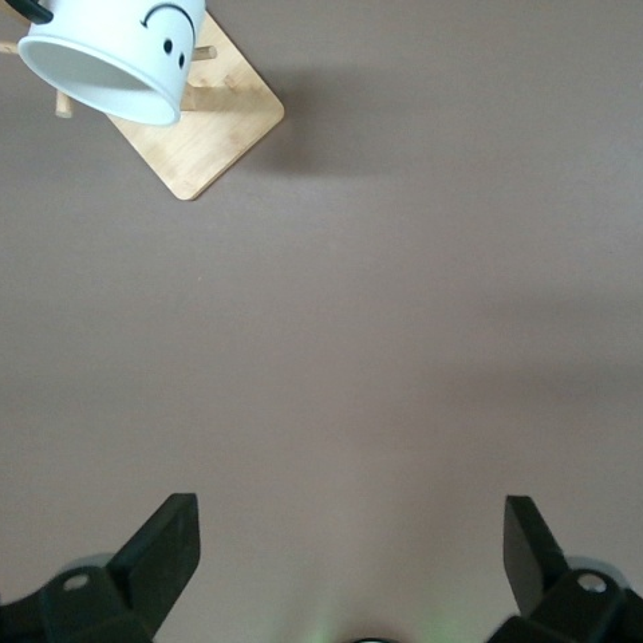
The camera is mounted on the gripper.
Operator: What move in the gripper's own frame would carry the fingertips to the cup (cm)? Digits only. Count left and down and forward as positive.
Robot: (14.2, -20.5, 14.5)
